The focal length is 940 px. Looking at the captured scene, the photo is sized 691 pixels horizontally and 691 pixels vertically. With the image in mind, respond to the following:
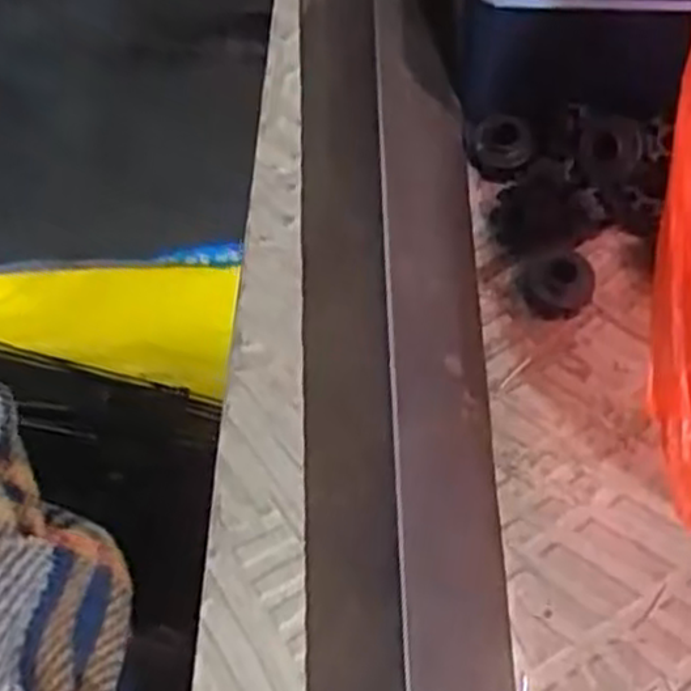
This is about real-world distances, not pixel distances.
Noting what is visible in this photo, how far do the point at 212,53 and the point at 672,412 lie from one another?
4.631 ft

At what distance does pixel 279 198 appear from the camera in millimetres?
290

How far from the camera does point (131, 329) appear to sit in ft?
3.840

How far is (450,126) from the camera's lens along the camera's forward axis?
11.27 inches

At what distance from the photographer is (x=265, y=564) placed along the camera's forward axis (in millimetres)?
245

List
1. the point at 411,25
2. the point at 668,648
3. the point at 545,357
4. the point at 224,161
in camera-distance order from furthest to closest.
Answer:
the point at 224,161, the point at 411,25, the point at 545,357, the point at 668,648

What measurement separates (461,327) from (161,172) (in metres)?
1.319

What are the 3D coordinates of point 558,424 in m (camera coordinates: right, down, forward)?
(0.058, 0.021, 0.254)

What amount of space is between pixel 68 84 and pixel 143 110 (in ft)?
0.468

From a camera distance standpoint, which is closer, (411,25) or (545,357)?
(545,357)

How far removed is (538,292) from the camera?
0.262 m

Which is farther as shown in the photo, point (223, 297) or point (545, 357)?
point (223, 297)

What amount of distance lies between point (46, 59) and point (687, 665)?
62.01 inches

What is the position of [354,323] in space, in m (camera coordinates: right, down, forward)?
(0.002, -0.006, 0.253)

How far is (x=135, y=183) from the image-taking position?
1525mm

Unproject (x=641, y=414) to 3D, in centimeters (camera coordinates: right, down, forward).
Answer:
(8.0, 1.9, 25.2)

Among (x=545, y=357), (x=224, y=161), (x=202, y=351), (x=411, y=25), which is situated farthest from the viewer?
(x=224, y=161)

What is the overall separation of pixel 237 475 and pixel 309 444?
2.1 centimetres

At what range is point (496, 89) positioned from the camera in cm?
29.6

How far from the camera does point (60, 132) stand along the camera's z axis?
155.3cm

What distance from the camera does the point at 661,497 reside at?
244mm

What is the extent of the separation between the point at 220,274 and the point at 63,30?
27.02 inches

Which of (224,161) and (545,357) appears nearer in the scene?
(545,357)
